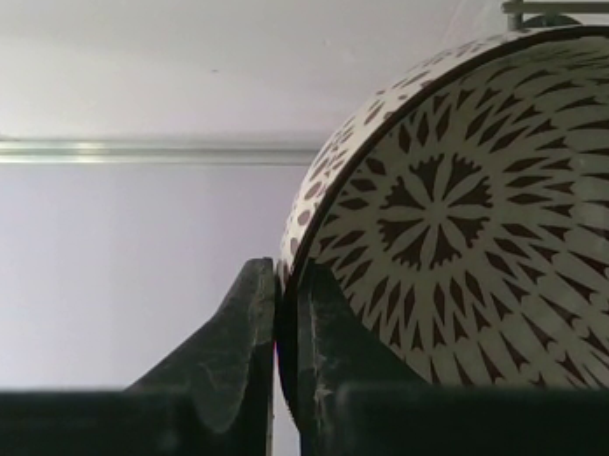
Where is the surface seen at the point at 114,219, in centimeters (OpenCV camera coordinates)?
(-25.9, -1.3, 93.8)

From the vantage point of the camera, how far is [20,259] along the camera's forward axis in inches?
37.15

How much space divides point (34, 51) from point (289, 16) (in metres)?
0.172

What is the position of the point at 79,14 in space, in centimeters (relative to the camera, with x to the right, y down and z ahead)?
(-10.3, -9.8, 30.8)

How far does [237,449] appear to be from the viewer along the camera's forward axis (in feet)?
0.214

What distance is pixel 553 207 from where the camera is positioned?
0.569 ft

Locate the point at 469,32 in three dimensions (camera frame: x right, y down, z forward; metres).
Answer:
(0.078, -0.092, 0.319)

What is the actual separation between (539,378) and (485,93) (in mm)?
72

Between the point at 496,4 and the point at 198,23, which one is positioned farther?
the point at 198,23

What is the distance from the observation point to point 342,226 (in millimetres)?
159

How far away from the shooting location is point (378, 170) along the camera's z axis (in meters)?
0.158

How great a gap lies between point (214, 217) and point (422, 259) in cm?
77.8

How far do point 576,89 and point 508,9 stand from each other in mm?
55

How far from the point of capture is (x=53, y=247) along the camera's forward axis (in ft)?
3.090

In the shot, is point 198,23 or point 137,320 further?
point 137,320

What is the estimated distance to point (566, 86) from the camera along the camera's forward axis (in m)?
0.151

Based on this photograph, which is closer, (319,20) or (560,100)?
(560,100)

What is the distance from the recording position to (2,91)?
0.538 metres

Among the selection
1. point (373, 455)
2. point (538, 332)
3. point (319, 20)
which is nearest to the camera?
point (373, 455)

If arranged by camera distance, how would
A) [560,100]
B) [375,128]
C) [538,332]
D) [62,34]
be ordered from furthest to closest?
1. [62,34]
2. [538,332]
3. [560,100]
4. [375,128]

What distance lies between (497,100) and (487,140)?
0.012 meters

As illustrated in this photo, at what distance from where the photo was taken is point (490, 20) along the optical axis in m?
0.299

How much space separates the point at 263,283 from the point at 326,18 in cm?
20.8
